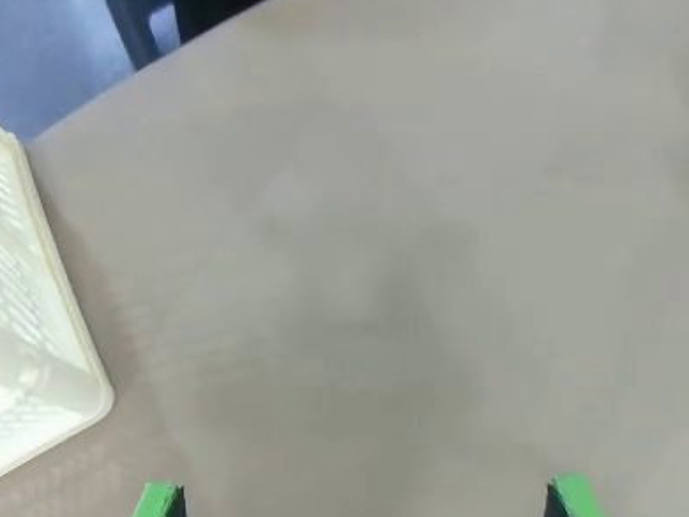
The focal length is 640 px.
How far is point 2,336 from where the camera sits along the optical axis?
275 mm

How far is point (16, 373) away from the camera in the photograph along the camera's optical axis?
28.1 centimetres

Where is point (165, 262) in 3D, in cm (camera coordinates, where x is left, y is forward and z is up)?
(11.8, 41.3, -0.1)

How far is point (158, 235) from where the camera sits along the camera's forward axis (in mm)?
421

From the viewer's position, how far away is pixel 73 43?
1.653 m

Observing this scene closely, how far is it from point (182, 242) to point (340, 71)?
16.9cm

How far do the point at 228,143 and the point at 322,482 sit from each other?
24.0 centimetres

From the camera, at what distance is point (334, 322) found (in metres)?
0.383

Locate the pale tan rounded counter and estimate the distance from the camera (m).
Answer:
[463, 232], 0.398 m

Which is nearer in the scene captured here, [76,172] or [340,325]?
[340,325]

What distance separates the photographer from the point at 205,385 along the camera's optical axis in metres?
0.377

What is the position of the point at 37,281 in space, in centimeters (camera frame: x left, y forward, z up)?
(19.1, 37.0, -1.2)

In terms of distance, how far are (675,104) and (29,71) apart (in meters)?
1.719

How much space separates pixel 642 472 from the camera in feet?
1.072

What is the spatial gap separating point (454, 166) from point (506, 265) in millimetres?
76

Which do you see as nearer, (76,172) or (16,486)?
(16,486)

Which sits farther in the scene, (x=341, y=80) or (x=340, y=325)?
(x=341, y=80)

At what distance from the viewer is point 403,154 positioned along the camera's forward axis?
424mm
